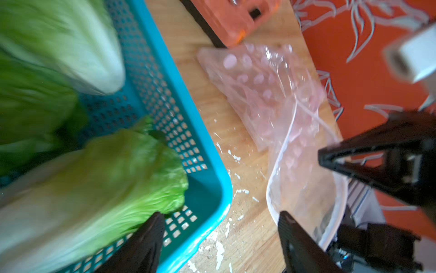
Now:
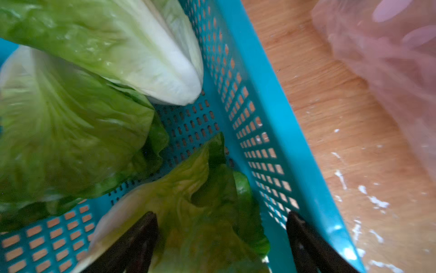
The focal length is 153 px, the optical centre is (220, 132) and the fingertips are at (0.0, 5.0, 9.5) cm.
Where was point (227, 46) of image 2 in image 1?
[151, 55]
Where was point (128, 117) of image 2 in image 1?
[48, 92]
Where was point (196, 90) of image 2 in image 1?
[119, 83]
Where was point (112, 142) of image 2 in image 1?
[32, 107]
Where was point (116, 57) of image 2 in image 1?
[57, 40]
